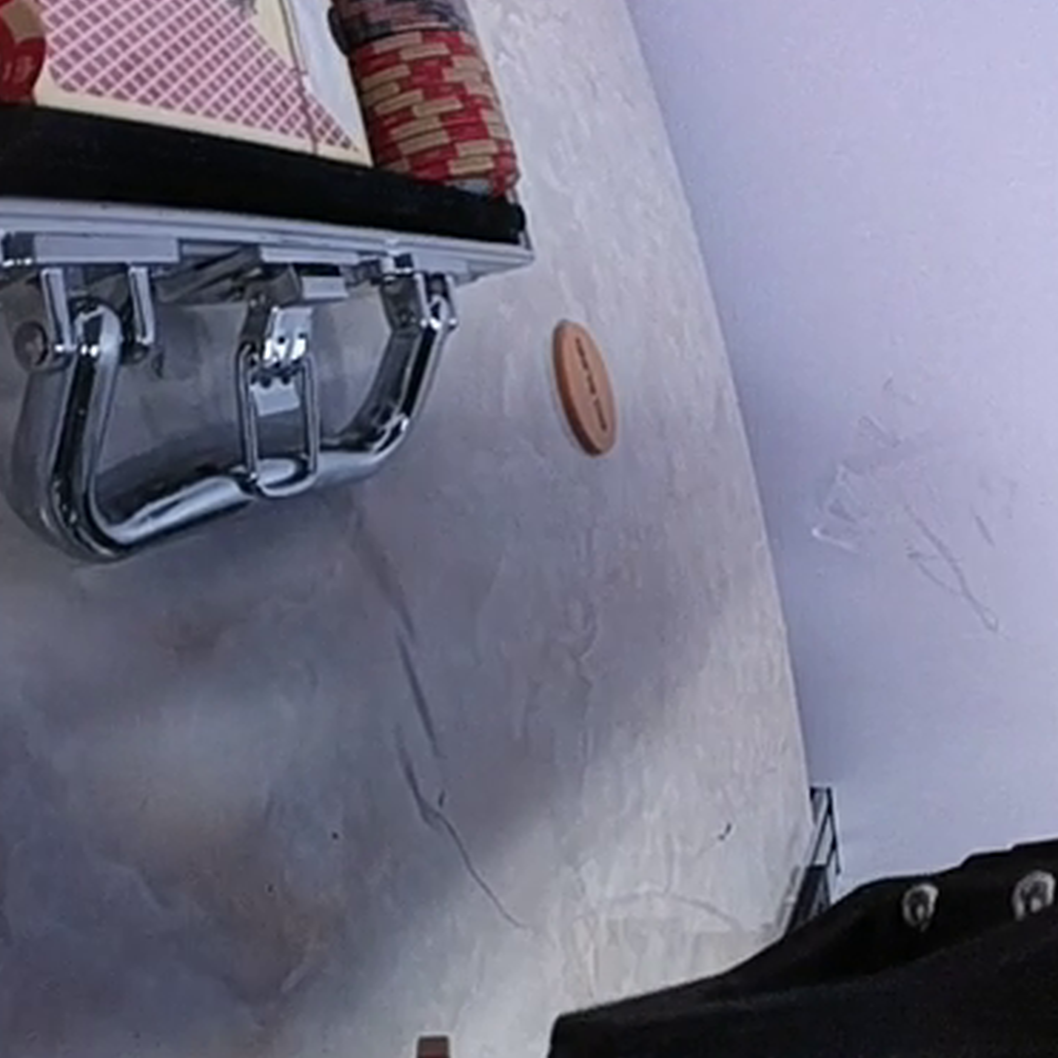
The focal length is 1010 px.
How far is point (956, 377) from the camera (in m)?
0.618
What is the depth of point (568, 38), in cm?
44.1
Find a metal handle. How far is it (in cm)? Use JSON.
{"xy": [101, 511], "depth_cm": 13.7}
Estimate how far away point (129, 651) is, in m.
0.150
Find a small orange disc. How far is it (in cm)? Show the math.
Pixel: (580, 372)
Edge pixels: (569, 324), (602, 454)
Size in the image = √((602 − 569)² + (454 − 324)²) = 134 px
Physical size ≈ 4.8 cm
Distance = focal length × physical size ÷ size in the image = 1010 × 4.8 ÷ 134 = 36.2 cm
